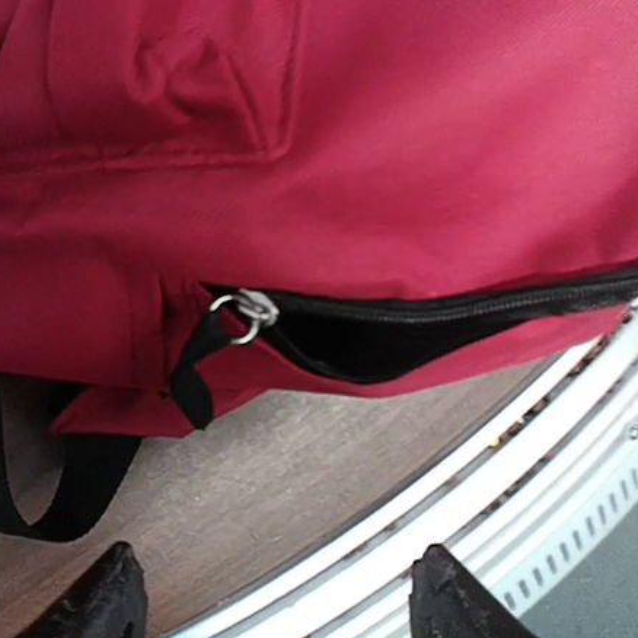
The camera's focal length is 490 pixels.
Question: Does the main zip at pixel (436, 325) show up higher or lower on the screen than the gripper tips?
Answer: Higher

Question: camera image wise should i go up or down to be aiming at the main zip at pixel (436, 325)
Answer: up

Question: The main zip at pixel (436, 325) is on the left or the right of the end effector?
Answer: right

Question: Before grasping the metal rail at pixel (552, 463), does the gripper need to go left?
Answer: No

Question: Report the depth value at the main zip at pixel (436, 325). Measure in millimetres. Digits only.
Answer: 125

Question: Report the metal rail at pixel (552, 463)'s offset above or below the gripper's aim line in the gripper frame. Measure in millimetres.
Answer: 81 down

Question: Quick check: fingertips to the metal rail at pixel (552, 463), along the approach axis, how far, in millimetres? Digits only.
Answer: 116

